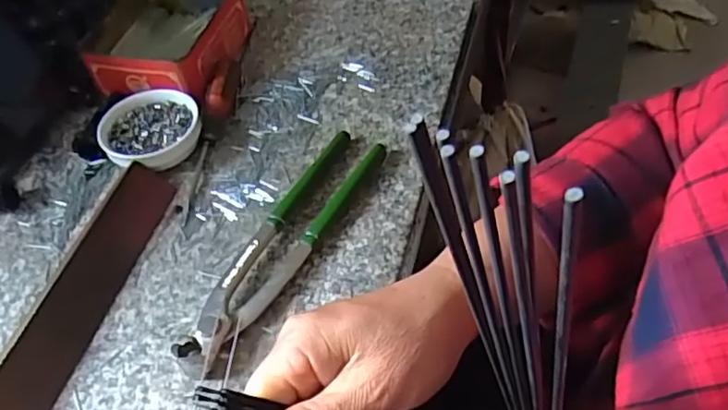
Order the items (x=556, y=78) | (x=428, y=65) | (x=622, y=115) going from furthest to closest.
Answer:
(x=556, y=78) → (x=428, y=65) → (x=622, y=115)

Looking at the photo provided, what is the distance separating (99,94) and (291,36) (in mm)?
173

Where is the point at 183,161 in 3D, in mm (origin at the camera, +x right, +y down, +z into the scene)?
(-135, -33, 460)

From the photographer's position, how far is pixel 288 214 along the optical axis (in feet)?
1.363

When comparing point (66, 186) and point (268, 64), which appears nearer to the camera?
point (66, 186)

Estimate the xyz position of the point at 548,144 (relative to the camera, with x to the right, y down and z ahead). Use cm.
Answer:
(41.4, -13.6, 137.8)

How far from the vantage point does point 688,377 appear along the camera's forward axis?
0.239 meters

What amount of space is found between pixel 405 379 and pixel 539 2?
1663 millimetres

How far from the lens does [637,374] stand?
0.898 feet

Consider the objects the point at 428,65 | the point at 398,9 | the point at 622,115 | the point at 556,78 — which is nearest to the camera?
the point at 622,115

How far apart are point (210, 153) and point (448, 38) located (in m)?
0.229

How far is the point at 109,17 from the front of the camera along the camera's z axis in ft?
1.728

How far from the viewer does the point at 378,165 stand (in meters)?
0.439

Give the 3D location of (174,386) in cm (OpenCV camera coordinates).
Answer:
(-10.7, 10.2, 34.5)

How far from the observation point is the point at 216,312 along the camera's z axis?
0.357 meters

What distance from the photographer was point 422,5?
56.9cm

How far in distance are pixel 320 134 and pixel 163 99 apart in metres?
0.125

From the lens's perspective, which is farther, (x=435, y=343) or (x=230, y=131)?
(x=230, y=131)

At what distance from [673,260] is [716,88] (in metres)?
0.125

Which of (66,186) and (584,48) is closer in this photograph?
(66,186)

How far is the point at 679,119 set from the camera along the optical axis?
1.144 ft

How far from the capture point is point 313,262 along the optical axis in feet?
1.286

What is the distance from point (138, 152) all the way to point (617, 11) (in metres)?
1.560
